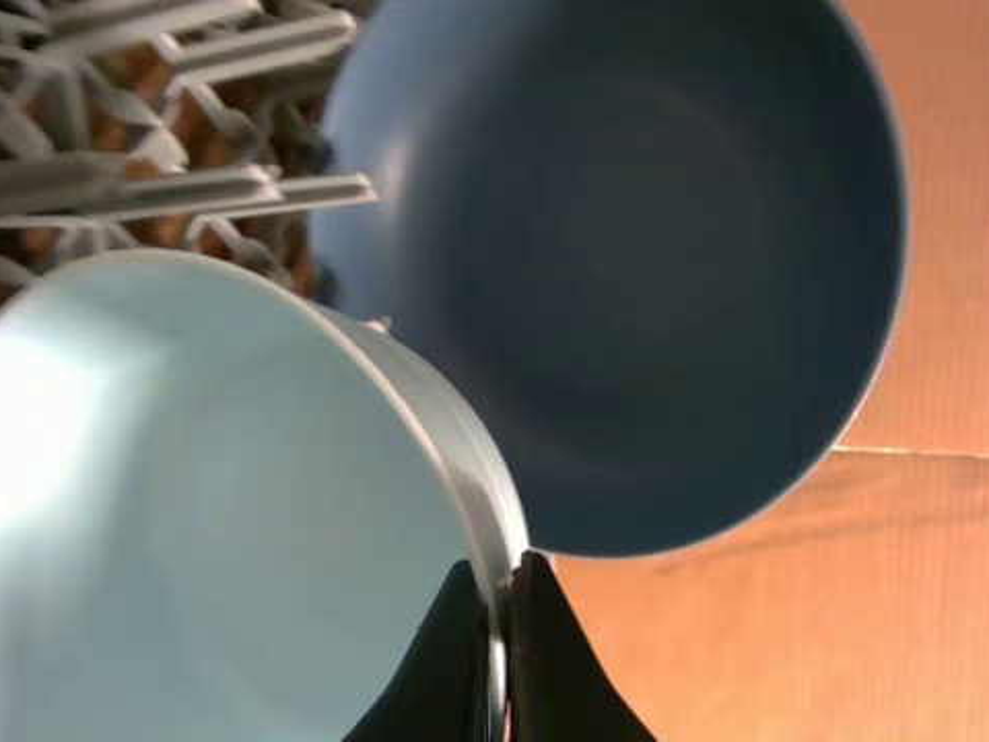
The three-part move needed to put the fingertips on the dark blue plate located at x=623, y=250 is 49mm to the right, 10mm up and 164mm forward.
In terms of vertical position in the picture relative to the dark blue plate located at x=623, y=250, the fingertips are further down.
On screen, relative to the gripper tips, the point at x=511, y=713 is lower.
